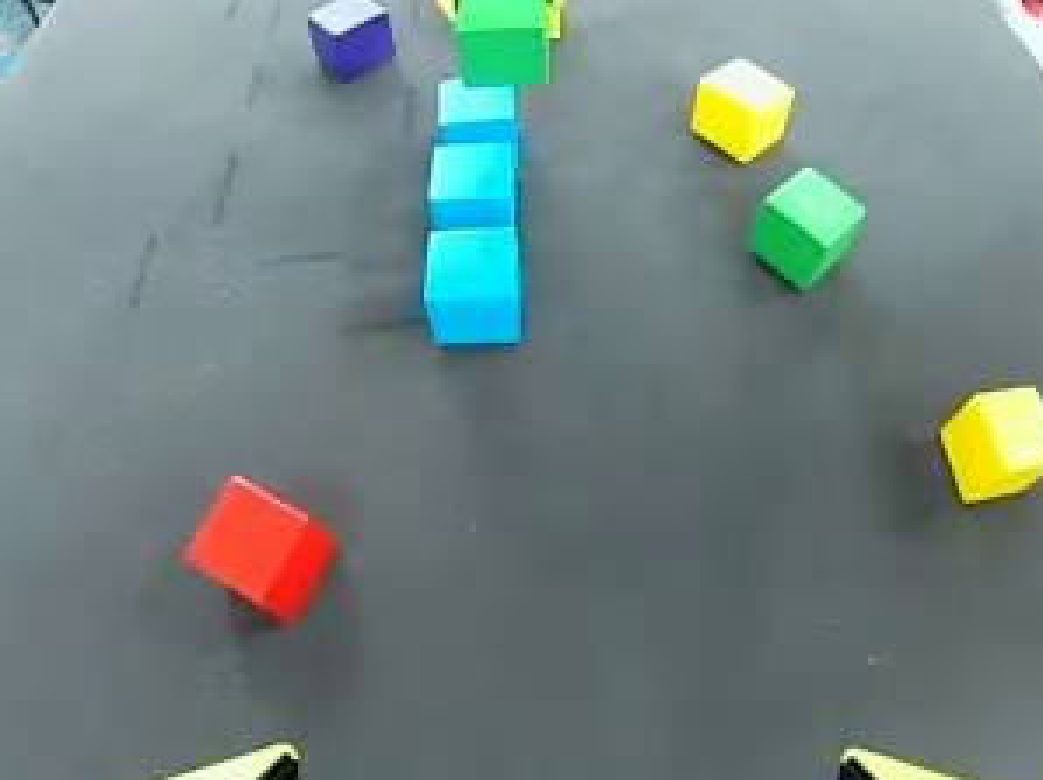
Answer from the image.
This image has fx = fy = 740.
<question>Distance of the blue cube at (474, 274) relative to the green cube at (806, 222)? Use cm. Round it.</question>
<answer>12 centimetres</answer>
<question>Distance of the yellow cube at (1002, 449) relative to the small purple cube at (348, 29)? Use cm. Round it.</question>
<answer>33 centimetres</answer>
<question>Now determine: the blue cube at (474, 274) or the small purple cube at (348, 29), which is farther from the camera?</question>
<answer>The small purple cube</answer>
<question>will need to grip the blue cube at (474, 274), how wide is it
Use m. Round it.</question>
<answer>0.03 metres</answer>
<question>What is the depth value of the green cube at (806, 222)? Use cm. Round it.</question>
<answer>25 centimetres</answer>
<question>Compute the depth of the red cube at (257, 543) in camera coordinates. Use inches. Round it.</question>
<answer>8 inches</answer>
